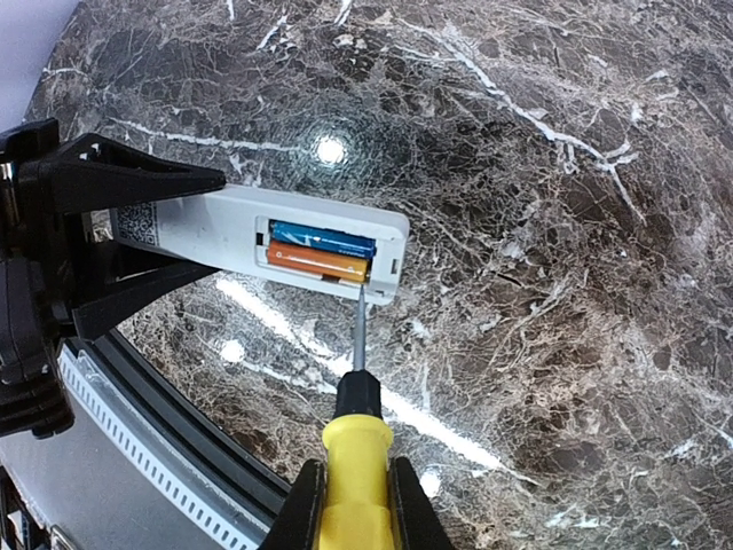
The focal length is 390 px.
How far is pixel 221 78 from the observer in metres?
0.303

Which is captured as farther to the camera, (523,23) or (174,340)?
(174,340)

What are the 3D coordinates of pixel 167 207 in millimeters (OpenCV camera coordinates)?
(-85, -31, 162)

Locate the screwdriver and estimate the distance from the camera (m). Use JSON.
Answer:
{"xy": [355, 453], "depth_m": 0.085}

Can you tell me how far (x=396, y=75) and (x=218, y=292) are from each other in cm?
21.7

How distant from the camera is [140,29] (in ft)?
1.114

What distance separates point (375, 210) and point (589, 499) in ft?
0.849

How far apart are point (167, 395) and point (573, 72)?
0.427m

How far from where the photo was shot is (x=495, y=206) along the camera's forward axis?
0.793 feet

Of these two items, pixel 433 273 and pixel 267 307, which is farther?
pixel 267 307

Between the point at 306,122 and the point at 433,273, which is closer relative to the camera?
the point at 433,273

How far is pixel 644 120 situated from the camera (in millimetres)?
207

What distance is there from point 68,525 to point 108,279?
1.850 feet

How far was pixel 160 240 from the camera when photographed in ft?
0.557

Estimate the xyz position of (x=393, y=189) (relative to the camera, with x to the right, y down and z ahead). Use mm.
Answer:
(26, -59, 261)

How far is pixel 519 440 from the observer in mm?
238

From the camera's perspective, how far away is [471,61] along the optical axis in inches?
9.53

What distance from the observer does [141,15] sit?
0.341 metres
